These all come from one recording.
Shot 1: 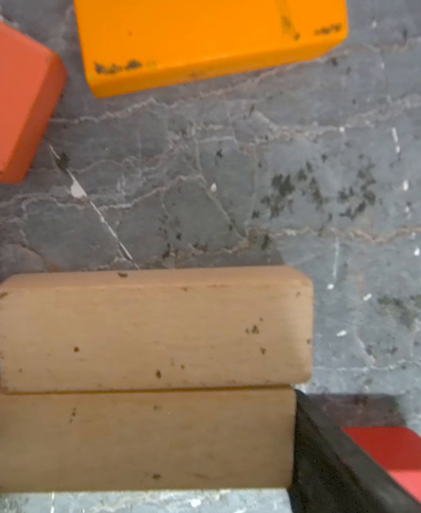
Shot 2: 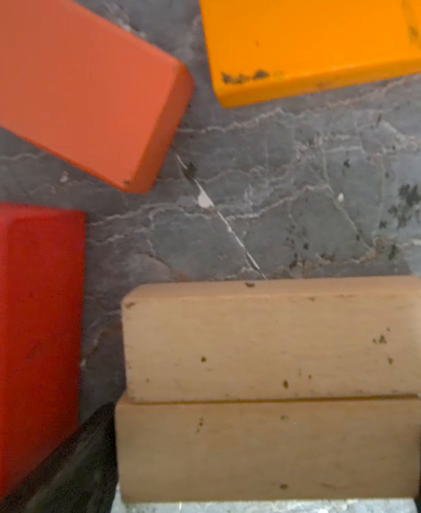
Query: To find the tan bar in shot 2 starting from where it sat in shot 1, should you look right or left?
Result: Right.
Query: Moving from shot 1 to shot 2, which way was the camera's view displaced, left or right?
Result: Left.
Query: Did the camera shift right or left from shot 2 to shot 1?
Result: Right.
